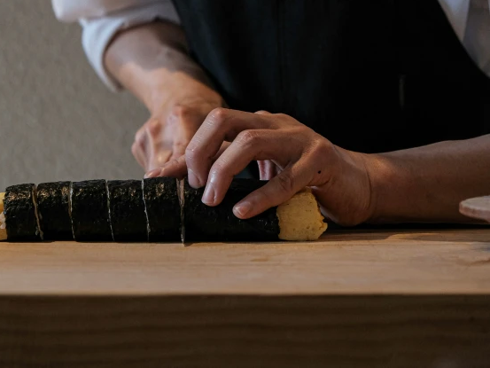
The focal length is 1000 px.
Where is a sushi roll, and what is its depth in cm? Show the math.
Location: (225, 217)
Opposite edges: (184, 212), (277, 222)
Apparent size = sqrt((277 - 184)**2 + (222 - 212)**2) = 94 px
Actual size ~ 7.5 cm
Distance from the camera = focal length * actual size / apparent size = 1000 * 7.5 / 94 = 79.8 cm
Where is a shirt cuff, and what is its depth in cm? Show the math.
Location: (114, 25)
Opposite edges: (87, 56), (168, 1)
Apparent size = sqrt((168 - 87)**2 + (56 - 1)**2) = 98 px
Actual size ~ 11.1 cm
Distance from the camera = focal length * actual size / apparent size = 1000 * 11.1 / 98 = 113.3 cm
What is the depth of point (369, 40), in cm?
97.1
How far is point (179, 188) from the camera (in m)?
0.822
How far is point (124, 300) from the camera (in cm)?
61.3
